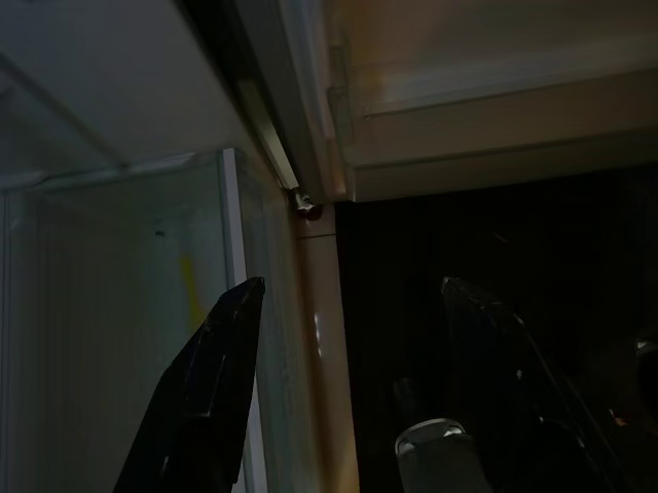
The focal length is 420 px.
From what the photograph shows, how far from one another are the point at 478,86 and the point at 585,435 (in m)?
0.346

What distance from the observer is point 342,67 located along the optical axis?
302mm

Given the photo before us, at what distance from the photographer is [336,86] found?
301mm

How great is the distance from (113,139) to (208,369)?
0.285m

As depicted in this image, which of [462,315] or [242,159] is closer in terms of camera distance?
[462,315]

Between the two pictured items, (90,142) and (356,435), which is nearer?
(90,142)

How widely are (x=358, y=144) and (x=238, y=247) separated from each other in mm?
135

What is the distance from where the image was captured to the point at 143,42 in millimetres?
210

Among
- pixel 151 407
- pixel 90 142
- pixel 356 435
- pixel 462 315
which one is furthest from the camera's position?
pixel 356 435

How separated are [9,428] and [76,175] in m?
0.227

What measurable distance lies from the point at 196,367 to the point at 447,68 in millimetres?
338

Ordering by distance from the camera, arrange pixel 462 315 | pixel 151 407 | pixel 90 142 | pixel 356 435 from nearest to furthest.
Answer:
pixel 151 407 → pixel 462 315 → pixel 90 142 → pixel 356 435

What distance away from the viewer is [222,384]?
2.91 inches

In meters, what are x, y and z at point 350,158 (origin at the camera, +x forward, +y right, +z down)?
(0.361, 0.015, -0.074)

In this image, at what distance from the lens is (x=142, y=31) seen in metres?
0.202

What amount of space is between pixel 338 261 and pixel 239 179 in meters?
0.395

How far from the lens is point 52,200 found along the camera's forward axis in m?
0.386

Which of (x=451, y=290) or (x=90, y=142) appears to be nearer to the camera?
(x=451, y=290)

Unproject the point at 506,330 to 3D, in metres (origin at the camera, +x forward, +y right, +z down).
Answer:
(0.081, 0.034, 0.017)

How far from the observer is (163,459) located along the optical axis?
0.063 meters

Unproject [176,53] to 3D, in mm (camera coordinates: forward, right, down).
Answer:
(225, -85, -104)

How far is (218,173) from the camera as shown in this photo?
14.31 inches

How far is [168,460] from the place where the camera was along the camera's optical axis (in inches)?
2.47
